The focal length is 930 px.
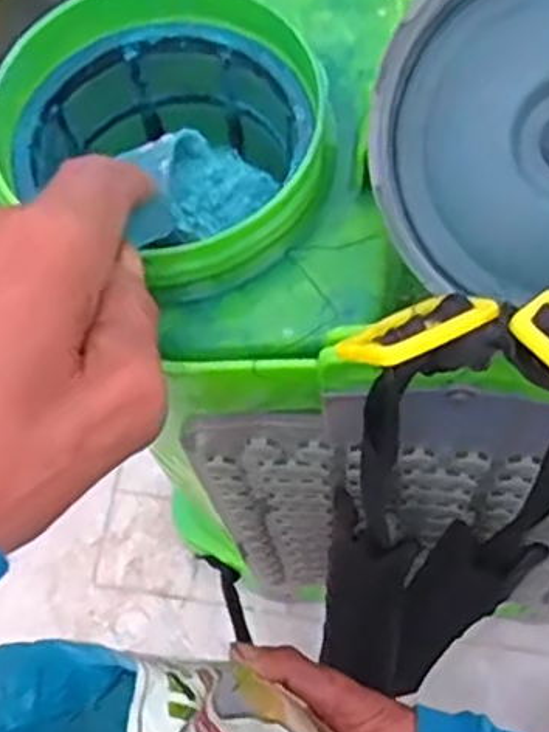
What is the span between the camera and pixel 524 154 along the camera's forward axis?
12.21 inches

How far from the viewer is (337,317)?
32.2 centimetres

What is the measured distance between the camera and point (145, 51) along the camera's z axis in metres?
0.38

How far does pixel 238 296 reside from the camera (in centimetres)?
33.0

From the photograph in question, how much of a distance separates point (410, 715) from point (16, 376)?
1.111 ft

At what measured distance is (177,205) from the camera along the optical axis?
346mm

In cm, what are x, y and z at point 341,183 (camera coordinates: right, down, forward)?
(2.5, -6.4, 34.1)

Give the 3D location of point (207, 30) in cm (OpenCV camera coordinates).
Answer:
(-2.5, -12.6, 36.9)

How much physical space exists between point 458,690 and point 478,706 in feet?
0.06

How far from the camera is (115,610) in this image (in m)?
0.73

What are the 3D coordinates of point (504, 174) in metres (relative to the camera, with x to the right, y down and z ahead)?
(0.076, -0.062, 0.311)

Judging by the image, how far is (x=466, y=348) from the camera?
0.882 feet

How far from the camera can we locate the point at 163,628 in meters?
0.71

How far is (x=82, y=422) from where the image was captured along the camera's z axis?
0.797 ft
